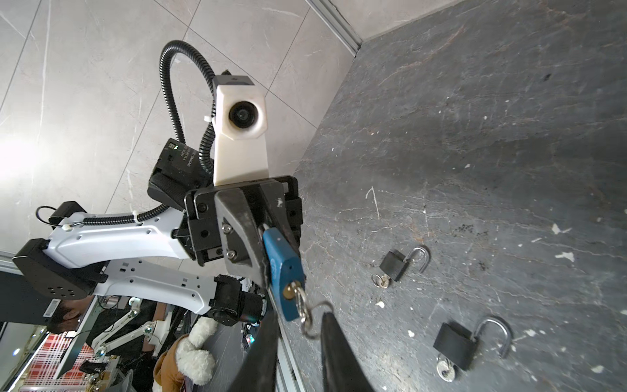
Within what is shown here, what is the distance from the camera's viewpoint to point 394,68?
506 mm

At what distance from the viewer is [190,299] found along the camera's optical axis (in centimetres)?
43.6

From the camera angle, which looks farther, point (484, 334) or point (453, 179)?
point (453, 179)

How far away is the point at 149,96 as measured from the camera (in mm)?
597

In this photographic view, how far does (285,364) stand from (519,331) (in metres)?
0.262

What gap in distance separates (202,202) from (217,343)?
68.7 centimetres

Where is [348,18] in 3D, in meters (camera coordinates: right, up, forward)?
(0.152, 0.522, 0.686)

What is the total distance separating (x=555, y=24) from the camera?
0.913 feet

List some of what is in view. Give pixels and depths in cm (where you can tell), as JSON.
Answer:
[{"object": "wire ring", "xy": [313, 320]}, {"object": "key", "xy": [298, 295], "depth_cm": 11.5}]

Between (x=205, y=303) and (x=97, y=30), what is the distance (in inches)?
25.69

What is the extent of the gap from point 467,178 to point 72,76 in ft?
2.779

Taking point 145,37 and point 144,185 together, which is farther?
point 144,185

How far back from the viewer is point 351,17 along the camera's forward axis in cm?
67.1

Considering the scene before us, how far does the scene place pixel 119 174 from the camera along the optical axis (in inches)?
24.52

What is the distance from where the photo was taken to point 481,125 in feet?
0.991

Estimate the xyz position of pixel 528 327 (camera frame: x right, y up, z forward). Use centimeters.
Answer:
(21.0, -11.2, 20.1)

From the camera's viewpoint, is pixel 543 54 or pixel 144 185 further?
pixel 144 185

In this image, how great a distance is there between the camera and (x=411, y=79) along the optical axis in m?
0.447
